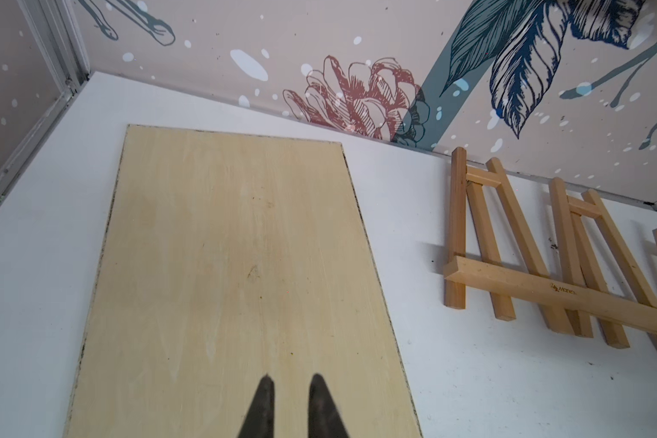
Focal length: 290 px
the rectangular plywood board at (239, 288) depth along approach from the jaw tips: 7.1in.
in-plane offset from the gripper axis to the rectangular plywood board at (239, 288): Left by 2.1in and down by 4.1in.
